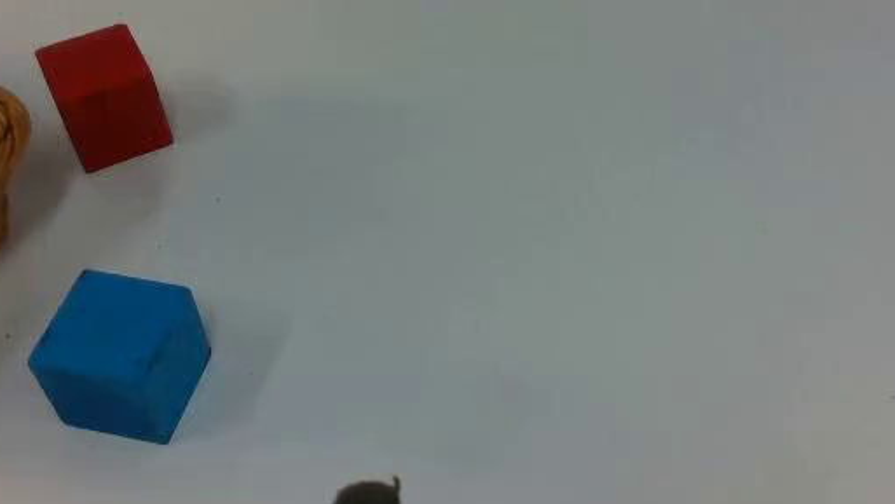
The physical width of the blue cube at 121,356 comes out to 70 millimeters.
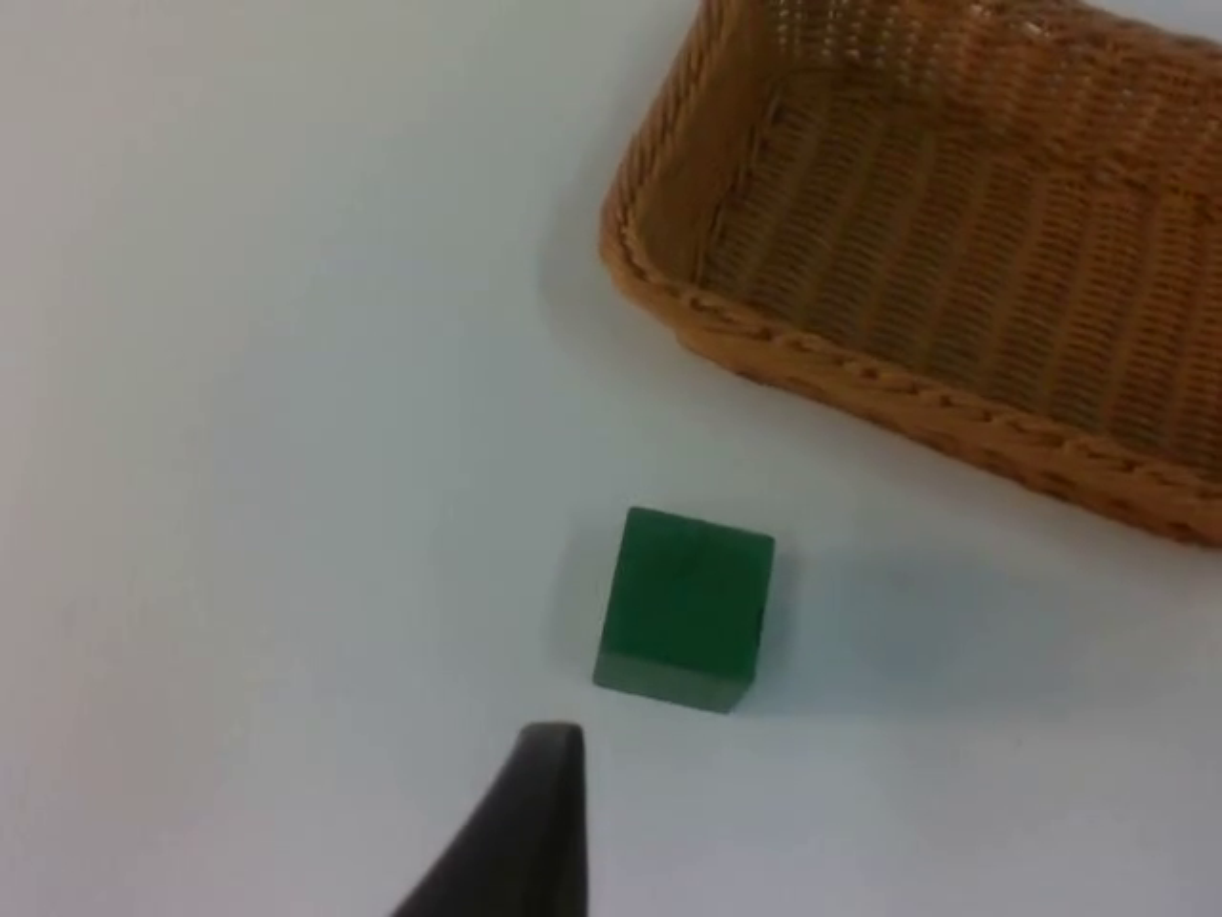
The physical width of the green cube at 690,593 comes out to 46 millimeters.
